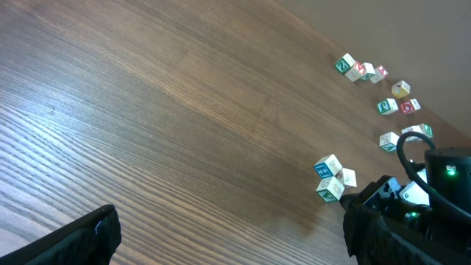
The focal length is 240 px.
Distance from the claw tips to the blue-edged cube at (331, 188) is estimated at 338 mm.
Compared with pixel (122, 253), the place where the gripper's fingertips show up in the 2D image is higher.
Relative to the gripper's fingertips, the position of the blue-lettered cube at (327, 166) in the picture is higher.
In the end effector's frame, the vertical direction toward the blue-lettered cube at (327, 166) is down.
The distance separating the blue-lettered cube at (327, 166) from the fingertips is 347 mm.
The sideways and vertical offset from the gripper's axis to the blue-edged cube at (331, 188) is 156 mm to the right and 181 mm down.
